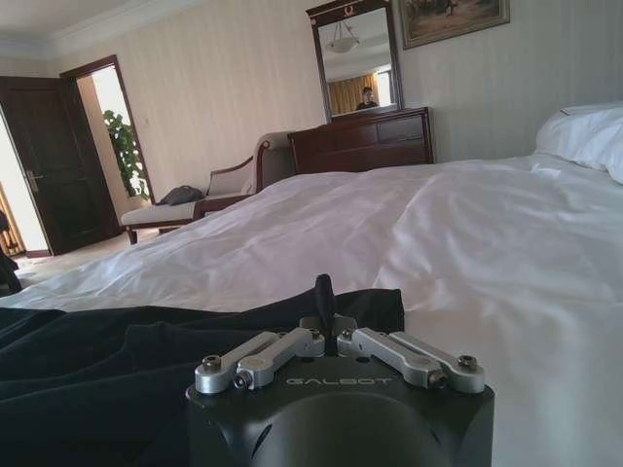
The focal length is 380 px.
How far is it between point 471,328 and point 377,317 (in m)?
0.082

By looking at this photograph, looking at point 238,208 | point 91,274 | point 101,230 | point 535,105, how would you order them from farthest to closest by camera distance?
point 101,230 > point 535,105 > point 238,208 > point 91,274

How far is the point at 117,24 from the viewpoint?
4074 mm

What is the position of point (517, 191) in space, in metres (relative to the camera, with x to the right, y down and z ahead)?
(0.419, -0.091, 0.756)

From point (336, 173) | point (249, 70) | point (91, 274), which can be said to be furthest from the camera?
point (249, 70)

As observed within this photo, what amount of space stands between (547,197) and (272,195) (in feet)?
2.824

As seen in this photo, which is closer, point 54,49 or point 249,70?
point 249,70

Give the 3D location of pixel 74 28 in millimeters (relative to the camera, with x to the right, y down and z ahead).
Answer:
(-2623, -2349, 4243)

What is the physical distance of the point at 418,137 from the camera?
2.894m

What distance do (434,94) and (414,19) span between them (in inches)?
24.26

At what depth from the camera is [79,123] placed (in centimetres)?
464.5

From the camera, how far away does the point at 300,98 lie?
360.9cm

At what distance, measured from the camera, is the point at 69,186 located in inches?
177.52

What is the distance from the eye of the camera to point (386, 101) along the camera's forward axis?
130.23 inches

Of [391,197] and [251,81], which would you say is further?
[251,81]

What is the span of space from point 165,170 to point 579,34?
13.246 feet

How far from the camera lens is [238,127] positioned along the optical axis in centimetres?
392.6

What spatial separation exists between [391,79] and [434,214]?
9.592 feet

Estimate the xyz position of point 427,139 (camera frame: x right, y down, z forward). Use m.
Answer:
(0.911, -0.738, 2.877)

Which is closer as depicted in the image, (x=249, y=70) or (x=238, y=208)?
(x=238, y=208)

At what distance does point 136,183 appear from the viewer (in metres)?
5.072

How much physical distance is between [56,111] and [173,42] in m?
1.734

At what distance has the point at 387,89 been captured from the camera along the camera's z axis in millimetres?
3274
